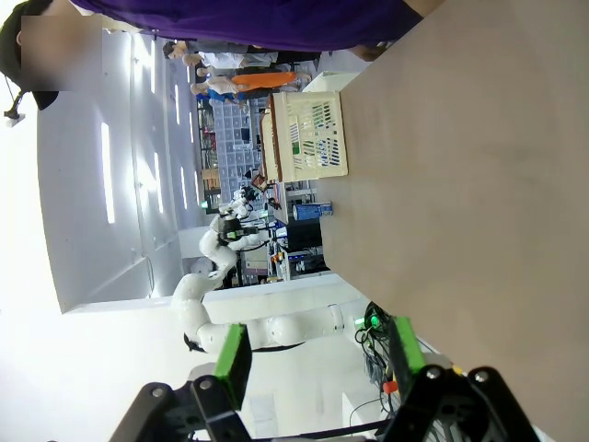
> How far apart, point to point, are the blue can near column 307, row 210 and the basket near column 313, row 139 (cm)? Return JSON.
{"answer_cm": 26.3}
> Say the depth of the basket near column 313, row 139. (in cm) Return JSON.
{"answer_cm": 86.0}
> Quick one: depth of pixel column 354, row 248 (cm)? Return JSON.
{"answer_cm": 92.5}
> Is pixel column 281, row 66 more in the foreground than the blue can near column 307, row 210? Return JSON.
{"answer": false}
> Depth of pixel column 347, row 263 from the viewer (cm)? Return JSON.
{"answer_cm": 100.2}
